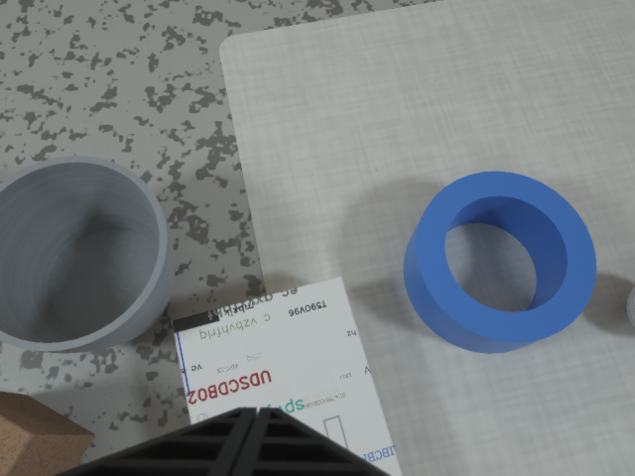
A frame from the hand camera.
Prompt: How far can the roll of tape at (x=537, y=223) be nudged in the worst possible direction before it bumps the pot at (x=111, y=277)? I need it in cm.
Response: Approximately 15 cm

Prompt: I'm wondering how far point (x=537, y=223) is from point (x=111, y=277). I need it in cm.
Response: Approximately 29 cm

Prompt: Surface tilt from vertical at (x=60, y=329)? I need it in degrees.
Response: Approximately 15°

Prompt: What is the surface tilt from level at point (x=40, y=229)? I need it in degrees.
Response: Approximately 78°

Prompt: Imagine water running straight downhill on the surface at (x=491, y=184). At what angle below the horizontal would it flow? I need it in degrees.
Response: Approximately 0°

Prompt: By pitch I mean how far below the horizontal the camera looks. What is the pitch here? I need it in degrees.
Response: Approximately 70°

